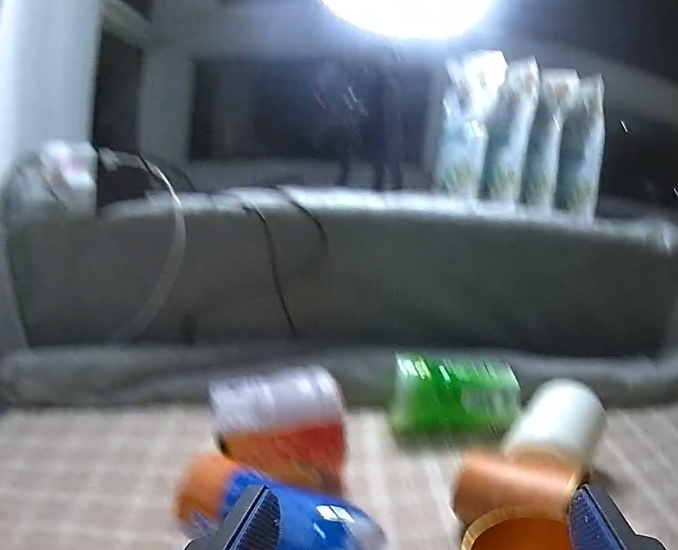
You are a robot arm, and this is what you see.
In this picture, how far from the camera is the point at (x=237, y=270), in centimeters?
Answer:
It's 49.4 cm away.
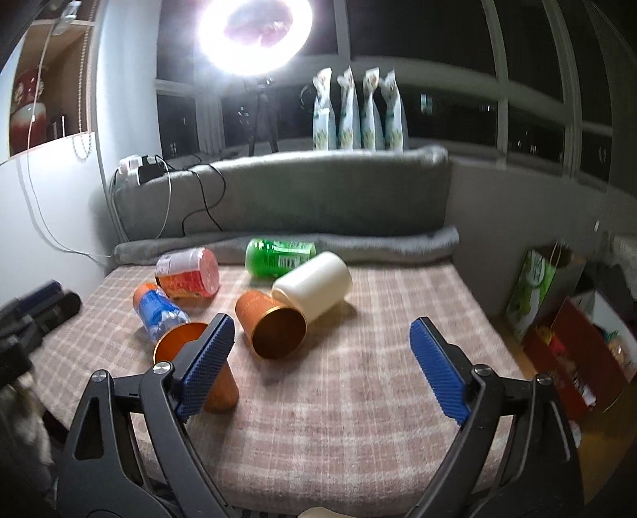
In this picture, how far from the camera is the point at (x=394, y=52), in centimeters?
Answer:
It's 88.2 cm away.
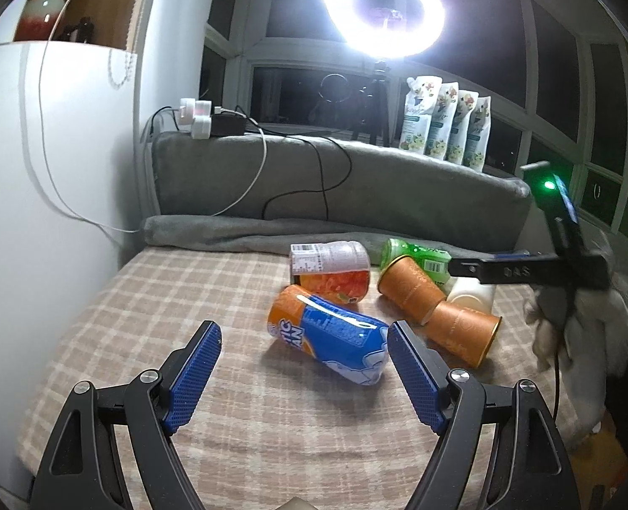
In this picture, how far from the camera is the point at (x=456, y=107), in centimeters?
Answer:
It's 50.2 cm away.
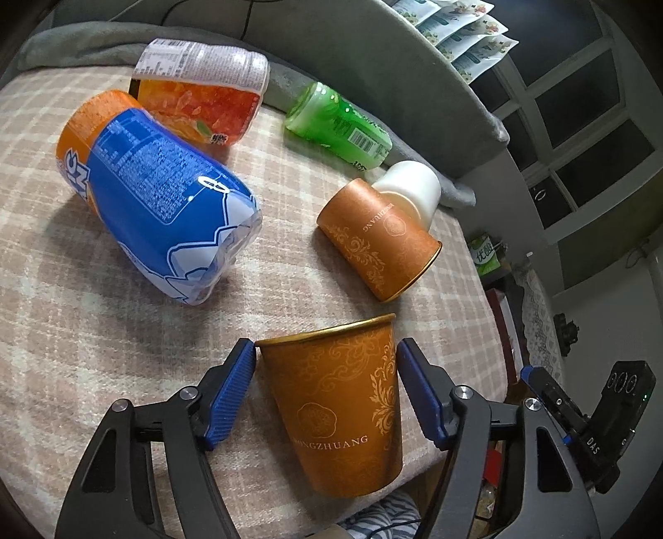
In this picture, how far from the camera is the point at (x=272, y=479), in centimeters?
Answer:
It's 10.8 cm away.
